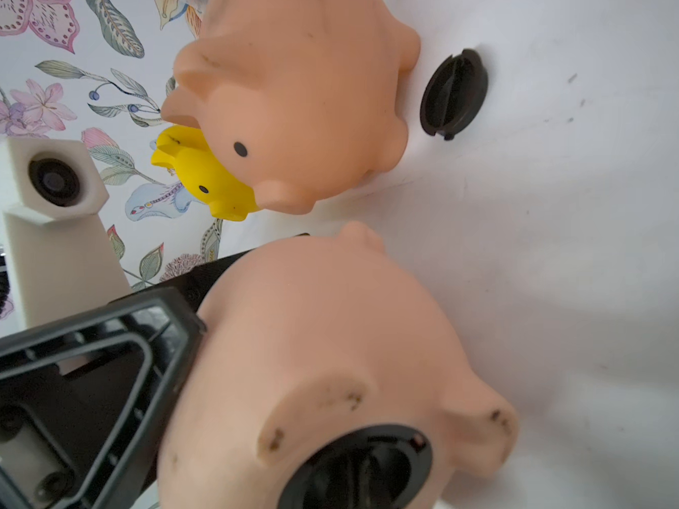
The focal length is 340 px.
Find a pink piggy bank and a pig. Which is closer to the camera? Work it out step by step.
Pink piggy bank: pixel (288, 71), depth ~ 13.6 cm
Pig: pixel (315, 298), depth ~ 8.7 cm
Comparison: 8.7 < 13.6
Answer: pig
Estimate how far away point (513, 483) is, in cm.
11.3
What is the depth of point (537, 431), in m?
0.109
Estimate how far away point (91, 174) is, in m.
0.152
